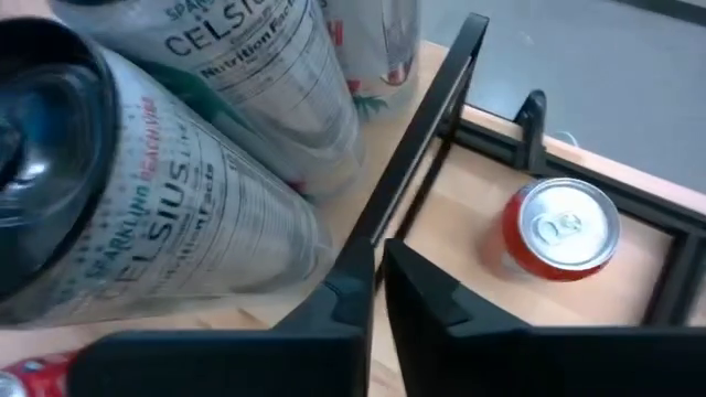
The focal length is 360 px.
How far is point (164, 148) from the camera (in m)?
0.118
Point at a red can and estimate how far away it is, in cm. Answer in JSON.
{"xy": [559, 220], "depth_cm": 20.9}
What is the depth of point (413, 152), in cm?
18.4
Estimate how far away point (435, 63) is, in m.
0.368
